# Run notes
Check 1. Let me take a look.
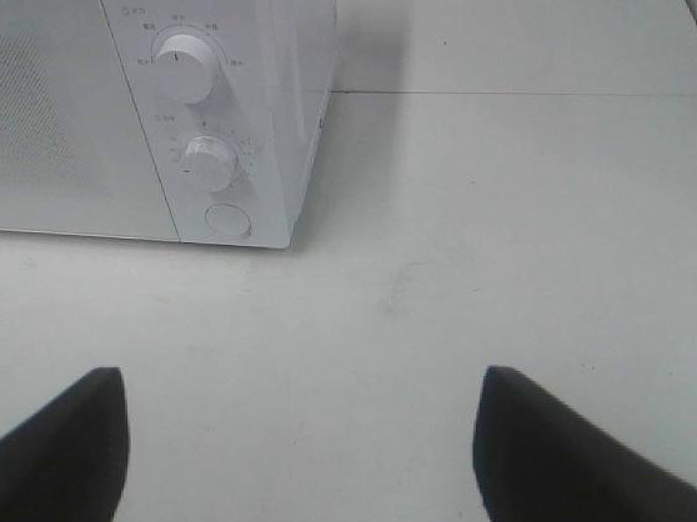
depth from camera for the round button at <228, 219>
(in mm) 485 millimeters
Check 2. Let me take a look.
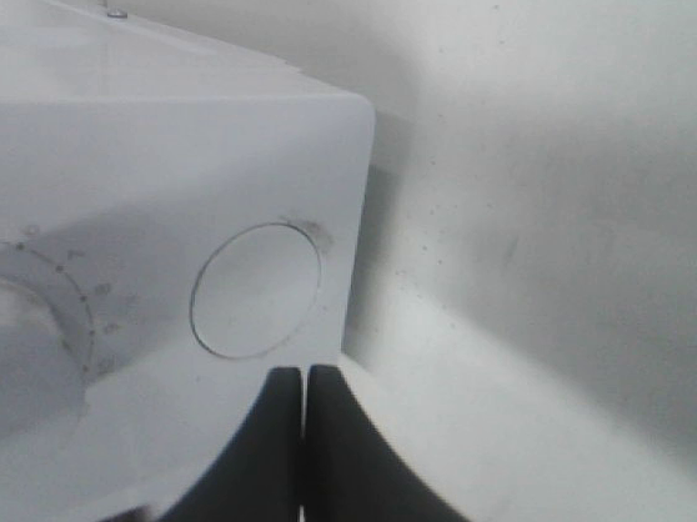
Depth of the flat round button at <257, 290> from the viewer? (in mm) 145 millimeters
